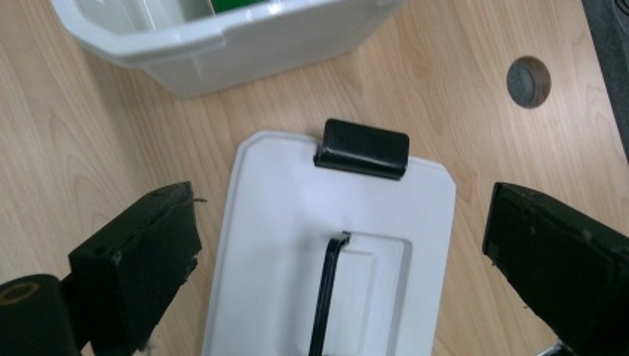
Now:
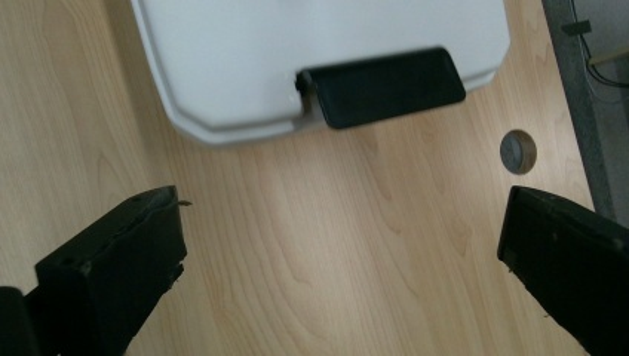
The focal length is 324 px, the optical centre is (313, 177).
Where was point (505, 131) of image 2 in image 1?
[511, 59]
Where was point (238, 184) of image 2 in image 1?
[207, 137]
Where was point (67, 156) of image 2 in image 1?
[15, 117]
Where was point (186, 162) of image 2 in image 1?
[147, 116]
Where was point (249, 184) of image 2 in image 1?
[220, 136]
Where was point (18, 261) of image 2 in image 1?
out of view
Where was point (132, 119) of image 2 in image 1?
[82, 72]
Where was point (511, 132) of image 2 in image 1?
[519, 60]
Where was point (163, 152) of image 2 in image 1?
[121, 106]
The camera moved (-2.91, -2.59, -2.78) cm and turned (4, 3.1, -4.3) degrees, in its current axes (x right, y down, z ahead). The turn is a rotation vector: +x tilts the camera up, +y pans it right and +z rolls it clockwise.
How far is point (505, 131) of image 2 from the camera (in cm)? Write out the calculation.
Same point in image 1: (511, 59)
Lens distortion: small
Without the rotation = (511, 59) rotated by (-4, -3.1, 4.3) degrees = (491, 101)
Parallax in y = 101 - 131 = -30 px
Pixels from centre = 101 - 177 = -76 px
Depth = (focal length * move down - pixels from centre * move ahead) / parallax = (324 * (-2.59) - (-76) * (-2.78)) / (-30) = (-839.16 - 211.28) / (-30) = -1050.44 / (-30) = 35.0 cm
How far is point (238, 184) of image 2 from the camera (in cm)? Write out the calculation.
Same point in image 1: (207, 137)
Lens distortion: small
Without the rotation = (207, 137) rotated by (-4, -3.1, 4.3) degrees = (191, 151)
Parallax in x = 191 - 238 = -47 px
Pixels from centre = 191 - 313 = -122 px
Depth = (focal length * move right - pixels from centre * move ahead) / parallax = (324 * (-2.91) - (-122) * (-2.78)) / (-47) = (-942.84 - 339.16) / (-47) = -1282 / (-47) = 27.3 cm
